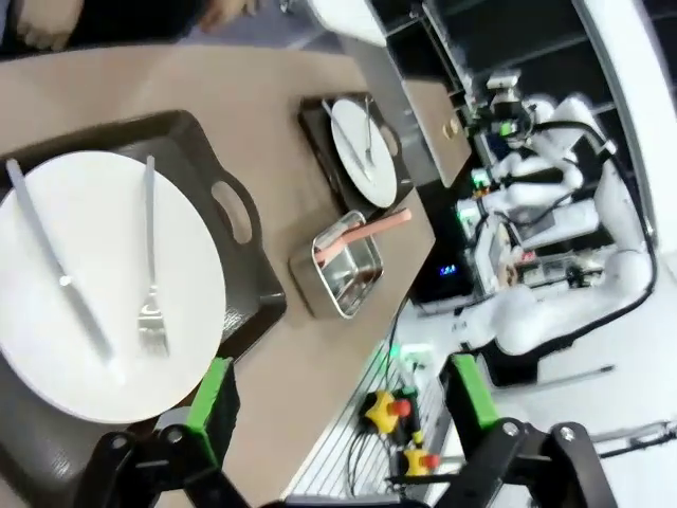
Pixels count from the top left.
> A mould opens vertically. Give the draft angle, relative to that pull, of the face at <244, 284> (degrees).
88 degrees
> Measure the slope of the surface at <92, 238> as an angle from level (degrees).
3 degrees
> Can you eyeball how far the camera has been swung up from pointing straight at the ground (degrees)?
58 degrees
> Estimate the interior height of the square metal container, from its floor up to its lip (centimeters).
5.3 centimeters
